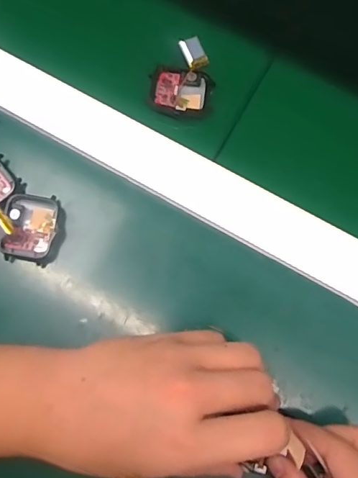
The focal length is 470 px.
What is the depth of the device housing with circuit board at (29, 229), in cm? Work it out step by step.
Edge pixels: (29, 194), (29, 261)
Real size: about 4.6 cm
Size in pixels = 261 - 194 = 67 px
Distance from the camera = focal length * real size / size in pixels = 470 * 4.6 / 67 = 32.3 cm
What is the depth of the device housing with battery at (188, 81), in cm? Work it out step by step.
Edge pixels: (186, 38), (186, 117)
Real size: about 5.8 cm
Size in pixels = 117 - 38 = 79 px
Distance from the camera = focal length * real size / size in pixels = 470 * 5.8 / 79 = 34.5 cm
